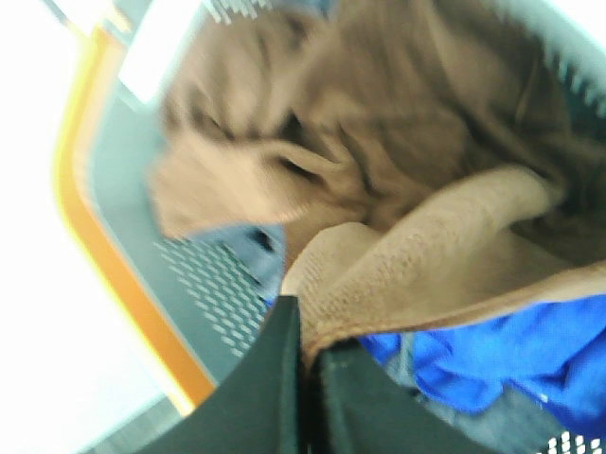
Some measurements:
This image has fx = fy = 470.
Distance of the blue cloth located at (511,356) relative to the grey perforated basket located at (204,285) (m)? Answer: 0.213
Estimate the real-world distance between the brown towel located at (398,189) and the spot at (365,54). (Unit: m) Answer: 0.091
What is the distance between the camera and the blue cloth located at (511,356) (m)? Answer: 0.295
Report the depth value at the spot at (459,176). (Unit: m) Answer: 0.301
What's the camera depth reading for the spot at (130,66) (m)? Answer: 0.292
